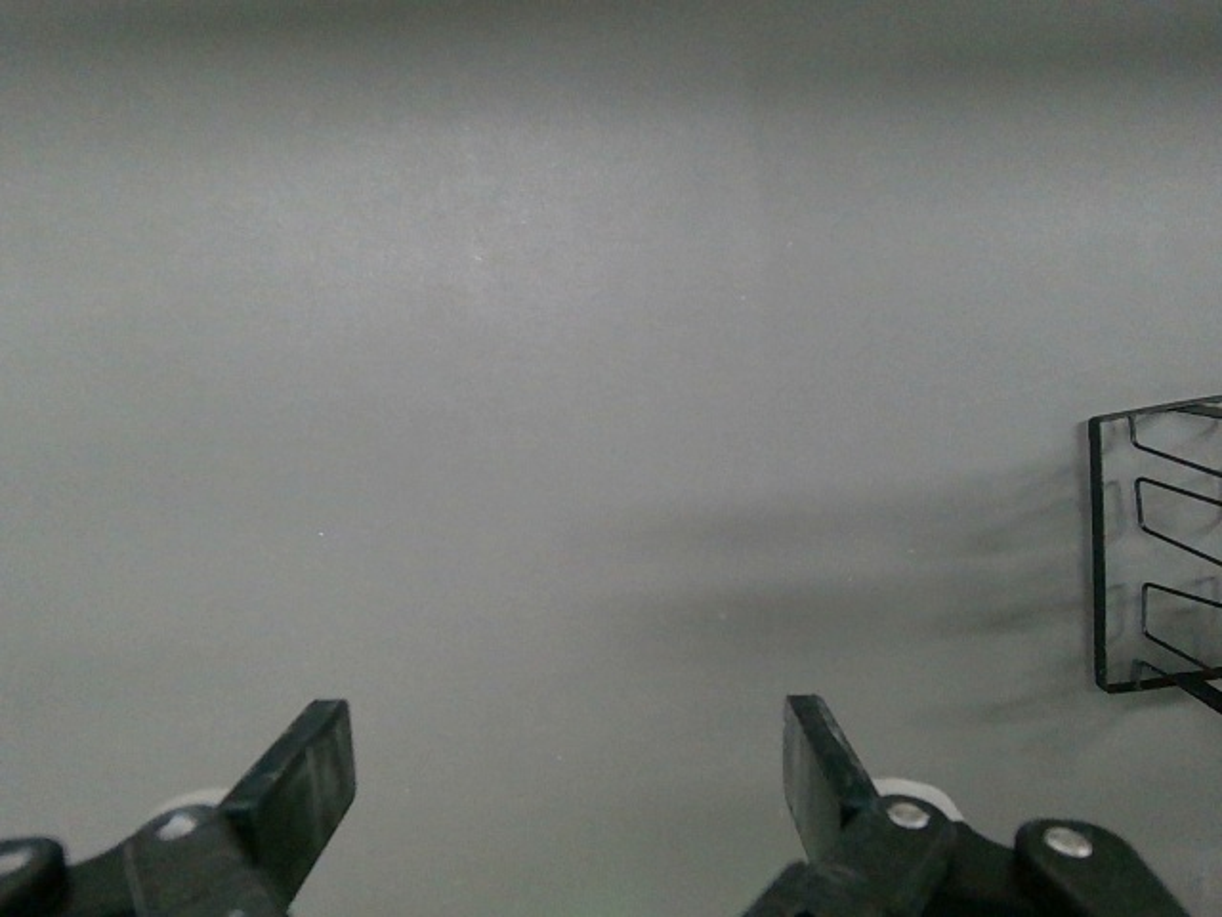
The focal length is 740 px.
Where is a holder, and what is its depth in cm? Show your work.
Pixel: (1156, 554)
Endpoints: (1151, 407), (1151, 688)
Size in pixels = 688 - 407 = 281 px
Real size ≈ 22.8 cm
Depth = focal length * real size / size in pixels = 740 * 22.8 / 281 = 60.0 cm
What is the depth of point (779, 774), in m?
0.62
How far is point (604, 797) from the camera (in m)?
0.62
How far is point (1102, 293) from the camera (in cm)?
55.0
